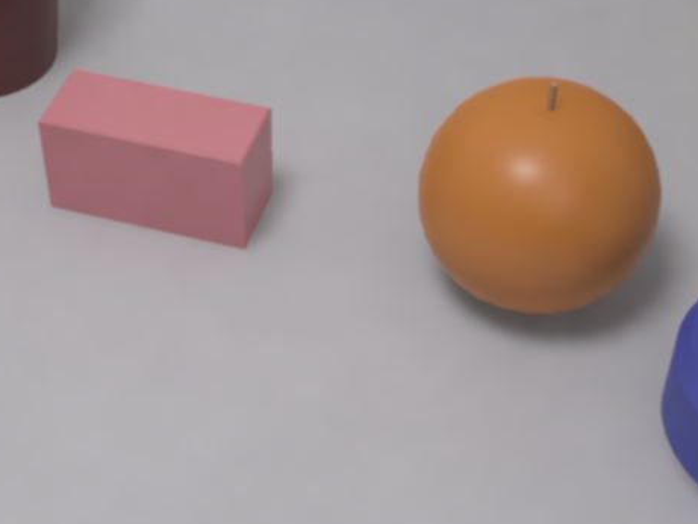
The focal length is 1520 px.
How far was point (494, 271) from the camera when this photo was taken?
1.642ft

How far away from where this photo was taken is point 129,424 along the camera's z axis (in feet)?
1.639

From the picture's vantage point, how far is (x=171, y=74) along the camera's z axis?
63.1cm

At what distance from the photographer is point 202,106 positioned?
0.549m

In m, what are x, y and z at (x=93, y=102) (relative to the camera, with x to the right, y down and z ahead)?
(-0.093, -0.058, 0.549)

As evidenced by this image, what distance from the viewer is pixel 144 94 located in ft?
1.814

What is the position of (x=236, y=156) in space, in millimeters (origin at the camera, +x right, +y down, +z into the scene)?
(-39, -37, 530)

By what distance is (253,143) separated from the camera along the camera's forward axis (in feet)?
1.761

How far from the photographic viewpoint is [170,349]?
52.3cm

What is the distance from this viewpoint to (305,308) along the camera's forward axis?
1.766 feet

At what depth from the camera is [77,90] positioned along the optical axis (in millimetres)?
554
